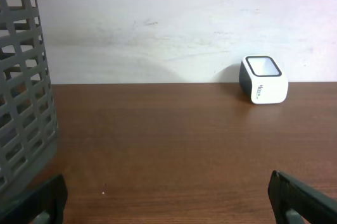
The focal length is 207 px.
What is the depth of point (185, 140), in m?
0.385
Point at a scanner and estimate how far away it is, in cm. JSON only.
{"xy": [262, 80], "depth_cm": 47.9}
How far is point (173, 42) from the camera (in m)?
0.567
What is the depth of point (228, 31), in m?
0.552
